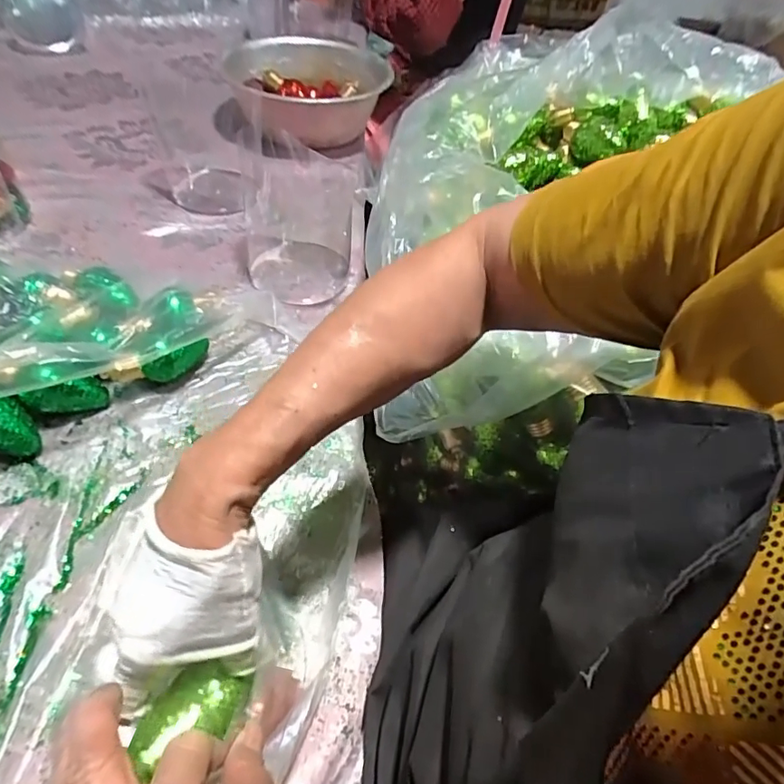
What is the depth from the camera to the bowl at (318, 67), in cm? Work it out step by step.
Edge pixels: (222, 63), (374, 108)
Actual size across the view ≈ 27.2 cm
Size in the image = √((374 − 222)² + (108 − 63)²) = 159 px
Focal length ≈ 510 px
Distance from the camera = focal length × actual size ÷ size in the image = 510 × 27.2 ÷ 159 = 87.2 cm
